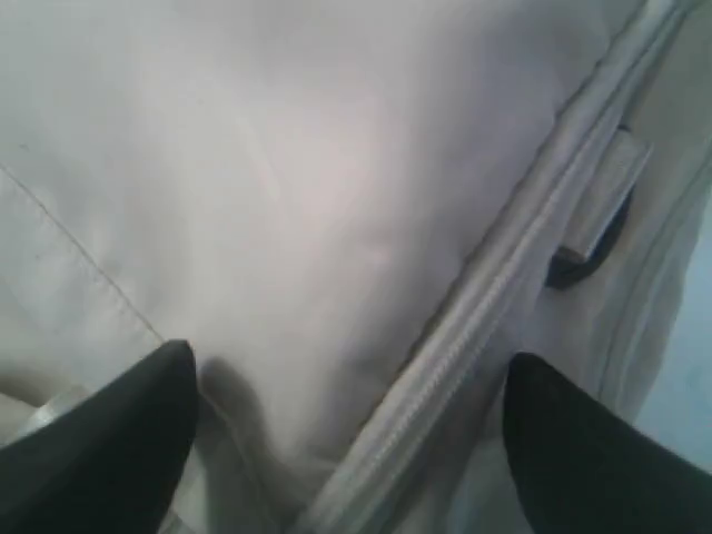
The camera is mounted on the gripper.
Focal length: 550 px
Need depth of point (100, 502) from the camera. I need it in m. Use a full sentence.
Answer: From the viewpoint of this photo, point (100, 502) is 0.077 m away.
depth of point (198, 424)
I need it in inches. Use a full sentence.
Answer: The range from the camera to point (198, 424) is 4.8 in.
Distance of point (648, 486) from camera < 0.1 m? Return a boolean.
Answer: True
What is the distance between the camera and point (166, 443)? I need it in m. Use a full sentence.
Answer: Looking through the camera, point (166, 443) is about 0.102 m away.
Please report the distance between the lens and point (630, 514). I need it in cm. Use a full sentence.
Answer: From where the picture was taken, point (630, 514) is about 7.2 cm away.
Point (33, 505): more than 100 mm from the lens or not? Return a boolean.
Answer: False
